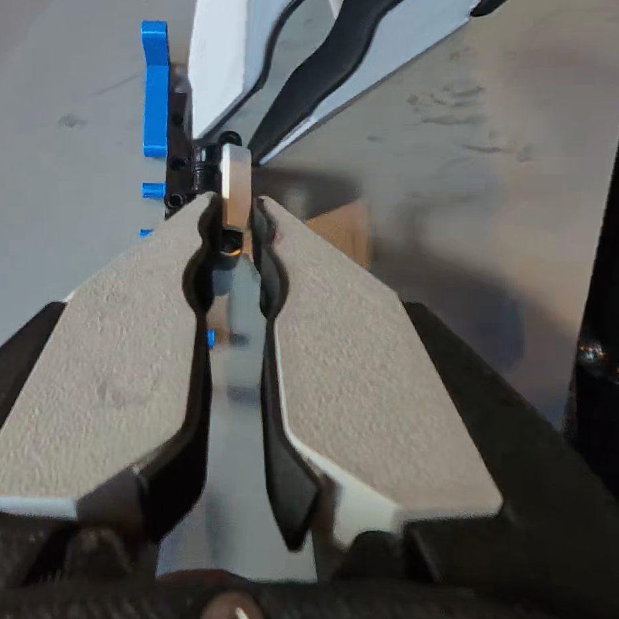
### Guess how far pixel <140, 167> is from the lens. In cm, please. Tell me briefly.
In camera coordinates, pixel <140, 167> has a depth of 17.3 centimetres.

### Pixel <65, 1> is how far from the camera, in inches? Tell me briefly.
The camera sees pixel <65, 1> at a depth of 7.0 inches.

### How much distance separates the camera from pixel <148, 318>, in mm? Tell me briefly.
Pixel <148, 318> lies at roughly 89 millimetres from the camera.

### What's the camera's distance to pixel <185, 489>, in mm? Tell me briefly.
From the lens, pixel <185, 489> is about 75 millimetres away.

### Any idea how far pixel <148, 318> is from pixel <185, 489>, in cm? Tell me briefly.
A string stretched from pixel <148, 318> to pixel <185, 489> would measure 2.9 centimetres.

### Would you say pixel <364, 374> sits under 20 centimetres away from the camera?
yes

